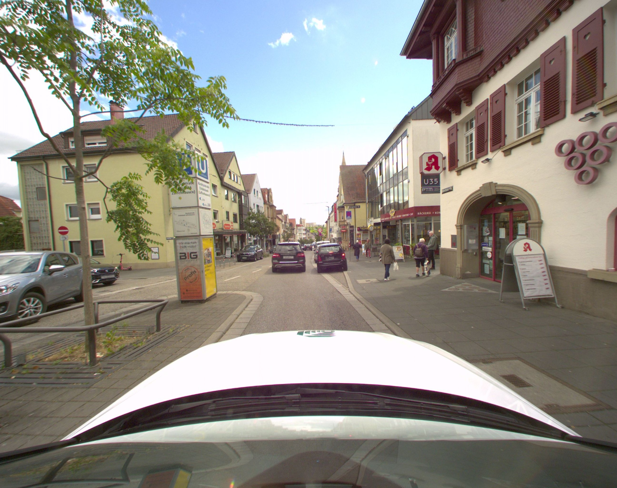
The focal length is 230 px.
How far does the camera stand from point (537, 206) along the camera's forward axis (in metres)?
5.16

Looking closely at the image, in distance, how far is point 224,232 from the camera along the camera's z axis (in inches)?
1000

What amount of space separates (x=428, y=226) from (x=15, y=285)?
20.8 m

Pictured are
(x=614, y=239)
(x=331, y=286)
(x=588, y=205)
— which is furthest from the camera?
(x=331, y=286)

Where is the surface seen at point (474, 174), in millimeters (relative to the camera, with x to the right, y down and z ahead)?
(5049, -2102, 7210)

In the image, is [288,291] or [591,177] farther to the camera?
[288,291]

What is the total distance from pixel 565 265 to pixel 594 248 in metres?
0.59

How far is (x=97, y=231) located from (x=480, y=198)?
78.5 ft

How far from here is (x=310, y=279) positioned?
1013 centimetres

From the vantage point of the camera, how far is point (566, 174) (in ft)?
14.9

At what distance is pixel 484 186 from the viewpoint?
665cm

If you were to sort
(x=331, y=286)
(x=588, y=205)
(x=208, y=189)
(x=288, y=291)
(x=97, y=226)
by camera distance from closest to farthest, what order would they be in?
1. (x=588, y=205)
2. (x=208, y=189)
3. (x=288, y=291)
4. (x=331, y=286)
5. (x=97, y=226)

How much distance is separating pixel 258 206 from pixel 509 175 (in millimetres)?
42348

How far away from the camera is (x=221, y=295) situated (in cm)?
691

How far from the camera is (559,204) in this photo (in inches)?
185

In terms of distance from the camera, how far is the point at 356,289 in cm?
753

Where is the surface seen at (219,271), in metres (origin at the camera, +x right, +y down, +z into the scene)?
(-6.24, 1.89, 15.48)

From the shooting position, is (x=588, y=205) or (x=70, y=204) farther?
(x=70, y=204)

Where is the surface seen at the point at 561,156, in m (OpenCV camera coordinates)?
(4.85, -1.66, 4.50)

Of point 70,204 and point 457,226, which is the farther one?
point 70,204

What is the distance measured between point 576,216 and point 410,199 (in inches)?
572

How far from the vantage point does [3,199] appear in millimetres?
29646

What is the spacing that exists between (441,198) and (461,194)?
4.23 feet
